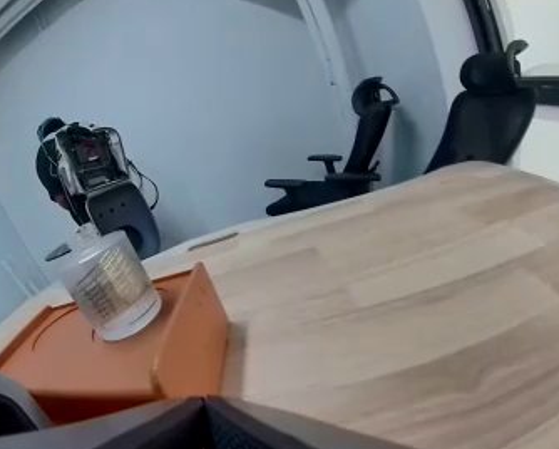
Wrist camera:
I want to know how far point 323,364 is from the camera. (in m)
Answer:
0.19
ok so point 318,76 and the orange box at pixel 196,317, which one is further away from the camera in this shot
Answer:
point 318,76
how far the orange box at pixel 196,317 from point 342,111
(in m)
Answer:
1.70
Does point 342,71 fall at a range of less than 1.1 metres from the camera? Reply YES or NO.
Answer:
NO
